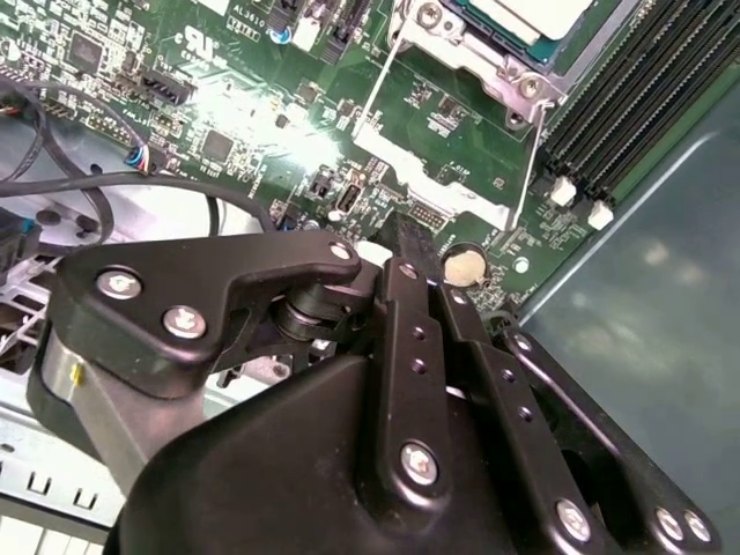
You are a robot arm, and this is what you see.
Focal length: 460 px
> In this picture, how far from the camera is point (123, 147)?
approximately 0.198 m
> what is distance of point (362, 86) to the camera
approximately 0.182 m
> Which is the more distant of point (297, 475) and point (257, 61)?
point (257, 61)
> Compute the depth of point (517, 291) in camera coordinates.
approximately 0.230 m
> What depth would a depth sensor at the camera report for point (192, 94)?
approximately 0.186 m
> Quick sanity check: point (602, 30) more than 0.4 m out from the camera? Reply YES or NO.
NO
